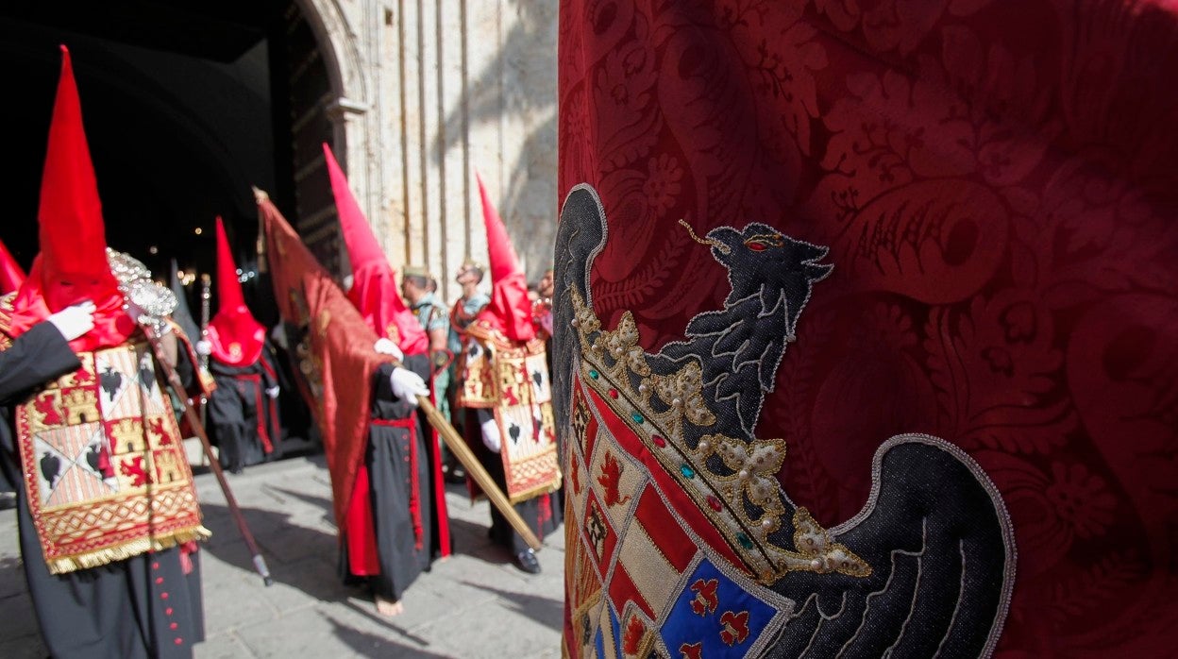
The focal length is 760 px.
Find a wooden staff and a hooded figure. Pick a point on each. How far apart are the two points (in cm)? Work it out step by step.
Wooden staff: pixel (208, 449), depth: about 320.1 cm
Hooded figure: pixel (390, 434), depth: about 372.4 cm
Offset in the image plane: about 63.2 cm
Depth offset = 372.4 - 320.1 = 52.3 cm
Distance = sqrt(offset in the image plane^2 + depth offset^2) = sqrt(63.2^2 + 52.3^2) = 82.0 cm
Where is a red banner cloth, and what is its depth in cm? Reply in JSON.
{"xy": [328, 351], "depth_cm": 356.6}
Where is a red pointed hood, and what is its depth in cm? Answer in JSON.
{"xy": [372, 271], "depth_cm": 355.3}
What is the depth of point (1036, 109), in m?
0.980
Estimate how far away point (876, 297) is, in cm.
105.8
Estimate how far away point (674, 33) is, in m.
1.155
